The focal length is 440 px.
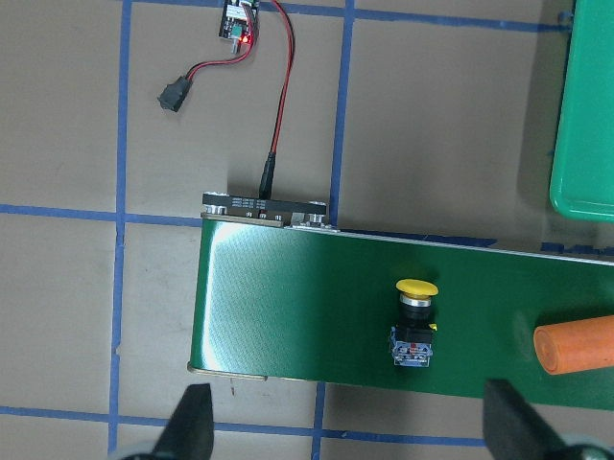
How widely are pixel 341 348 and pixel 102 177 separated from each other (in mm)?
322

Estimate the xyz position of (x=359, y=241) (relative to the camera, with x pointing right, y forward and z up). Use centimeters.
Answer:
(4.8, 43.1, -1.0)

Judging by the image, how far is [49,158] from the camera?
49.6cm

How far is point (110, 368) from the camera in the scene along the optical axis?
51.9 centimetres

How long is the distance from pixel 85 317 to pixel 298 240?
0.277 meters

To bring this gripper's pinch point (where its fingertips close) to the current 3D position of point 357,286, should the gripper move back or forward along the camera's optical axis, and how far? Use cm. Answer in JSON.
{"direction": "forward", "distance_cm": 27.4}

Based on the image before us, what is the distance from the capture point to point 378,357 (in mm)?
440

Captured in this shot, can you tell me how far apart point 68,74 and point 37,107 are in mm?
51

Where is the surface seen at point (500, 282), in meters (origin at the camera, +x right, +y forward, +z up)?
(0.187, 0.436, -0.049)

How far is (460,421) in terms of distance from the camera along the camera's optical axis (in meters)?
0.525

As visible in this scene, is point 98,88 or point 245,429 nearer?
point 98,88

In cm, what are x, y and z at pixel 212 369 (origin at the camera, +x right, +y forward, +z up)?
(-9.6, 44.0, -13.6)

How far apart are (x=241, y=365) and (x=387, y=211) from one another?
0.228 m

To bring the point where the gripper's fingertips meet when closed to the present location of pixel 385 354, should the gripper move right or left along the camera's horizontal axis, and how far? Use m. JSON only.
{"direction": "right", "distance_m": 0.062}

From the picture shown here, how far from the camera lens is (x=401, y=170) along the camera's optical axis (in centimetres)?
49.8

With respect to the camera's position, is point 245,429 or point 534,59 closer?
point 534,59

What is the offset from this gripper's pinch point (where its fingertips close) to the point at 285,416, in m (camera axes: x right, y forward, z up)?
(-0.041, 0.364, -0.160)

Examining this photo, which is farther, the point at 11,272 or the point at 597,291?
the point at 11,272

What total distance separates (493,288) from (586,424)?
24.7 centimetres

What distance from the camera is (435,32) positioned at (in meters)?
0.483

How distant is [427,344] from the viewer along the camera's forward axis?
42.1cm

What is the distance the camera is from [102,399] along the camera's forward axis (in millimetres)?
522

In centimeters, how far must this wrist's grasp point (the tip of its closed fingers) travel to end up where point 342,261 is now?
27.4

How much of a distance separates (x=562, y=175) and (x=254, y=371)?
1.250ft

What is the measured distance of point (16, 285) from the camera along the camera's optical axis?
0.509 metres
